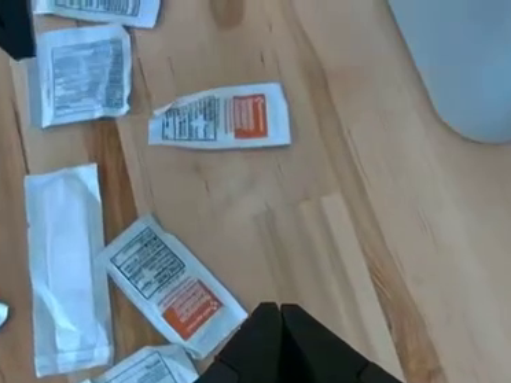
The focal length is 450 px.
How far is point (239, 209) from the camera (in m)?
0.194
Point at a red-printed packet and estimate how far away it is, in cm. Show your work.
Position in the image: (183, 301)
Edge pixels: (144, 313), (198, 261)
Apparent size = sqrt((198 - 144)^2 + (313 - 261)^2) = 75 px
True size ≈ 3.1 cm
Distance = focal length * true size / apparent size = 450 * 3.1 / 75 = 18.6 cm
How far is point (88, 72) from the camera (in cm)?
21.2
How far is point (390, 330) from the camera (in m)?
0.180
